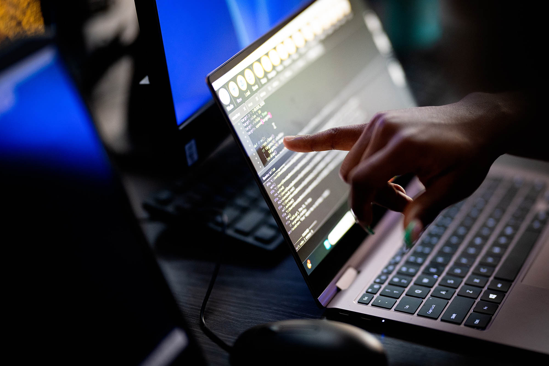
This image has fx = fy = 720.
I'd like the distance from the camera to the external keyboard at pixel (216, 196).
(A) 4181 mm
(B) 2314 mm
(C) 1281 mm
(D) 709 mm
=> D
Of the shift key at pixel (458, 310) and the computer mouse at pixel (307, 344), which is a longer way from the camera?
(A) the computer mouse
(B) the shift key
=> B
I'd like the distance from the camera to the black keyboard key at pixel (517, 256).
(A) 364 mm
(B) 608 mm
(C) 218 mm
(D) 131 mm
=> B
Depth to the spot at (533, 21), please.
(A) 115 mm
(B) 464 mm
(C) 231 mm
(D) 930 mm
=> D
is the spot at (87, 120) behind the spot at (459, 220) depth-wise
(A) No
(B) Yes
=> A
